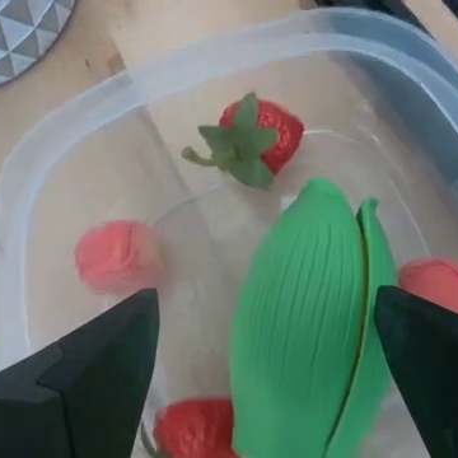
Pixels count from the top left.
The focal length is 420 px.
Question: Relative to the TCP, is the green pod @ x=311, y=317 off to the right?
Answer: yep

